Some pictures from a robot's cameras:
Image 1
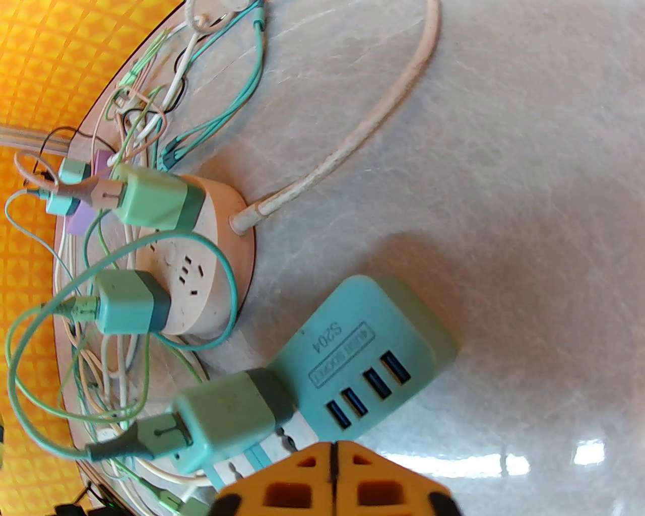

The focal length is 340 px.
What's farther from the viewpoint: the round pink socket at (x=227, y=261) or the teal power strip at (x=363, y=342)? The round pink socket
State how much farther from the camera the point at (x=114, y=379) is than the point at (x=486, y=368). 18.5 cm
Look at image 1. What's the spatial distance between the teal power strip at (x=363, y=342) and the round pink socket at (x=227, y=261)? 8.3 cm
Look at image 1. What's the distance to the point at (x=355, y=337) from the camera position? 12.1 cm
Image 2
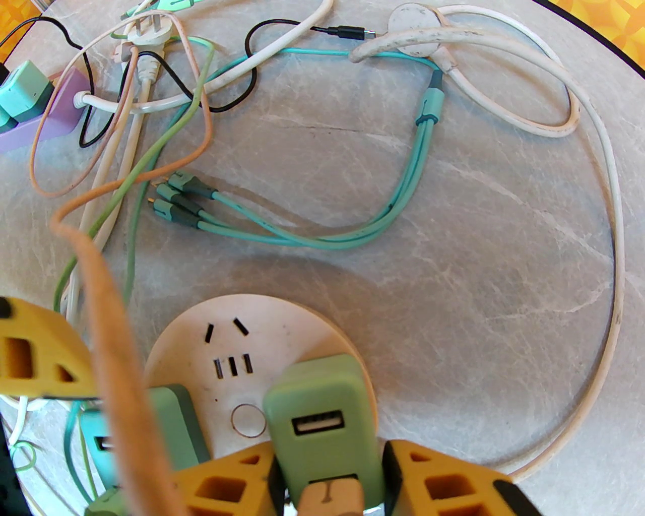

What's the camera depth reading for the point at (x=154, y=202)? 15.5 cm
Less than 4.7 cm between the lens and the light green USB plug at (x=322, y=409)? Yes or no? No
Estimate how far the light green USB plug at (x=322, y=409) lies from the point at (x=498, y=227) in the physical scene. 12.9 cm
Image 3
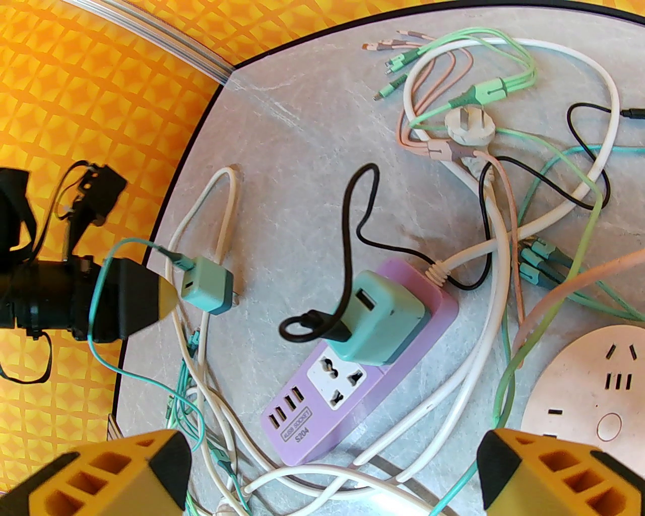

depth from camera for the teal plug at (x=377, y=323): 14.7 cm
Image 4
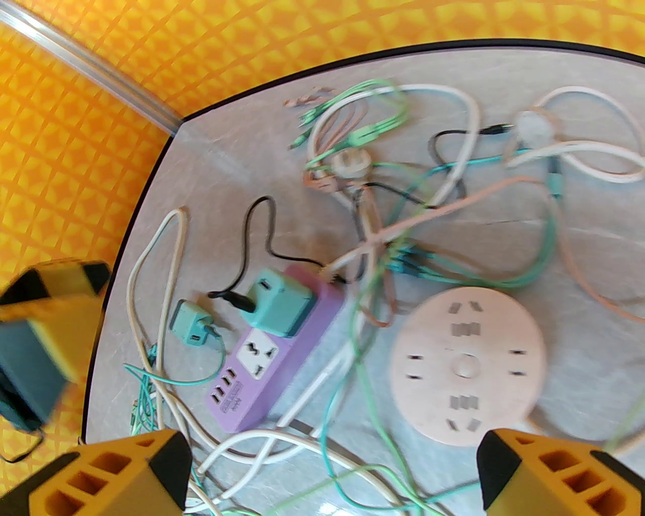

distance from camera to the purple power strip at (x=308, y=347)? 27.6 cm
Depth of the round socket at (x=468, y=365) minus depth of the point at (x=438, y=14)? -10.1 cm
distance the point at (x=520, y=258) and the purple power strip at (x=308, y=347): 18.2 cm
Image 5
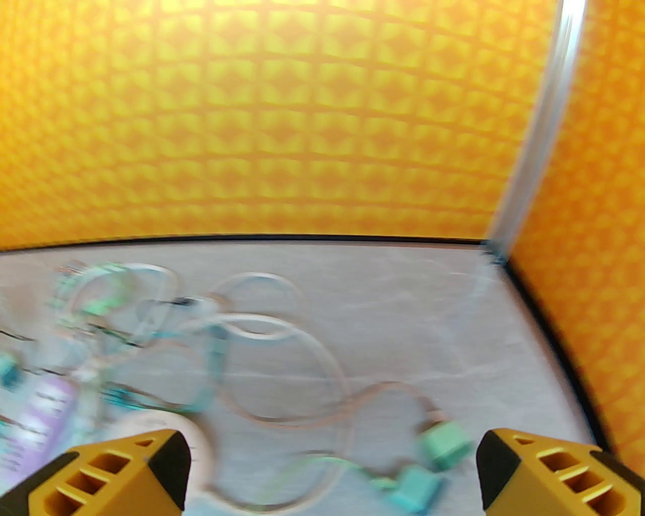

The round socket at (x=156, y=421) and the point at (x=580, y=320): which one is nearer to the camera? The round socket at (x=156, y=421)
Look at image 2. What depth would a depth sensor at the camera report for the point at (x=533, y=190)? 15.3 cm
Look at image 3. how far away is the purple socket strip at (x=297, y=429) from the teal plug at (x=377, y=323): 11.1 cm
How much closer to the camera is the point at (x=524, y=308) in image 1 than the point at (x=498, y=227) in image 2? 3.6 cm
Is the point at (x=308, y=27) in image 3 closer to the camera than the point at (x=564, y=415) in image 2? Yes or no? No
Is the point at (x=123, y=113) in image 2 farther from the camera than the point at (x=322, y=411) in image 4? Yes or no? No
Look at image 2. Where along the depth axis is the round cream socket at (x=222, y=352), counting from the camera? 12.2 cm
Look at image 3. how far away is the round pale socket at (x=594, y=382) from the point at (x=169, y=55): 72.7 cm
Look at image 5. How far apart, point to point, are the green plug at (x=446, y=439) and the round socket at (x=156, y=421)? 28.2 cm
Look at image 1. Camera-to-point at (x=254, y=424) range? 11.2 cm
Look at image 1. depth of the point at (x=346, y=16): 16.5 cm
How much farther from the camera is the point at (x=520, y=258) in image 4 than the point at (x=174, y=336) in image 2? 9.4 cm
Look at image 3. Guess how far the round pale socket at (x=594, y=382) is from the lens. 11.3 cm
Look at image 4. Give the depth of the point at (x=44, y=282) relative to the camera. 15.9 cm
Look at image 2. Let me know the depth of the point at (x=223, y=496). 7.0 cm
